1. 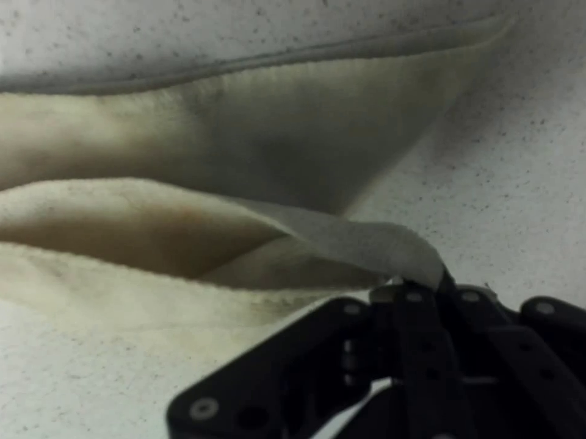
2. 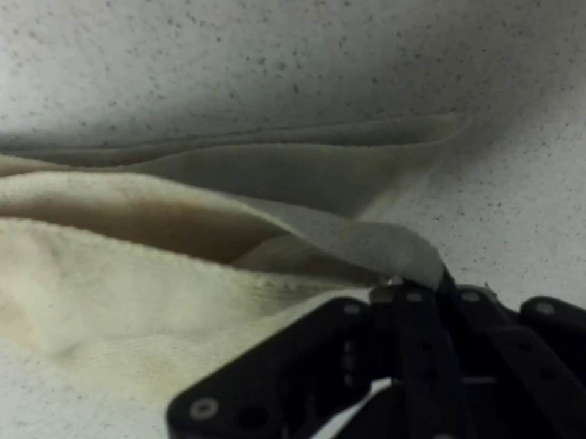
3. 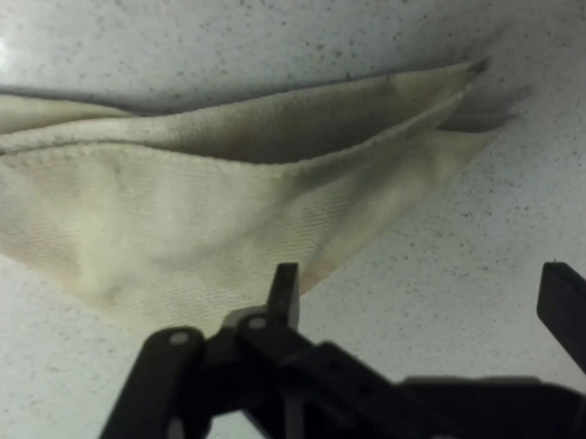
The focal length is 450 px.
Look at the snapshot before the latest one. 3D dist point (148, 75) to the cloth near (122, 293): 4 inches.
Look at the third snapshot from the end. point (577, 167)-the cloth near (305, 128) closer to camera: The cloth near (305, 128).
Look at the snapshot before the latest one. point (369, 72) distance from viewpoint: 7 inches.
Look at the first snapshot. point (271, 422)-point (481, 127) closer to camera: Point (271, 422).
